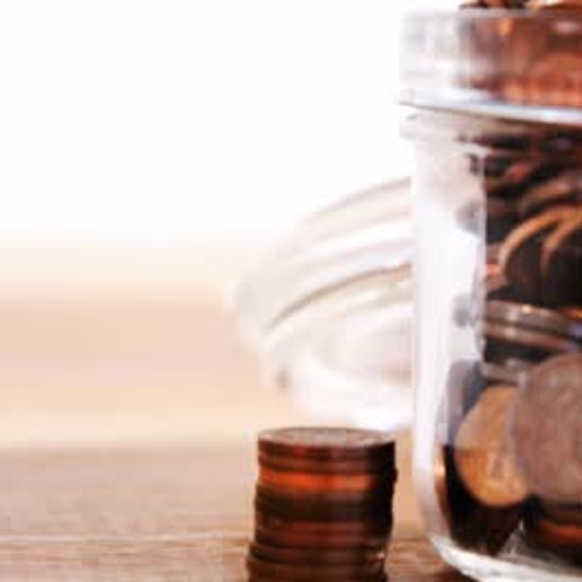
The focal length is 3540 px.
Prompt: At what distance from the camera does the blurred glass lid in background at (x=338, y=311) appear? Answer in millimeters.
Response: Measured from the camera, the blurred glass lid in background at (x=338, y=311) is 825mm away.

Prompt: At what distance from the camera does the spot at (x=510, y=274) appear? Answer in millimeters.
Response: Measured from the camera, the spot at (x=510, y=274) is 606mm away.

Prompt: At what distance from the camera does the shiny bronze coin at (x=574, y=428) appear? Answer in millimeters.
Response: Measured from the camera, the shiny bronze coin at (x=574, y=428) is 596mm away.

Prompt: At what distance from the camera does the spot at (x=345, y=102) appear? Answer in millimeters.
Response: Measured from the camera, the spot at (x=345, y=102) is 971mm away.

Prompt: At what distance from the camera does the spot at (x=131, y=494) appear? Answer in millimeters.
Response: Measured from the camera, the spot at (x=131, y=494) is 726mm away.

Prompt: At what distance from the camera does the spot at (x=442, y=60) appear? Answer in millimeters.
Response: Measured from the camera, the spot at (x=442, y=60) is 614mm away.

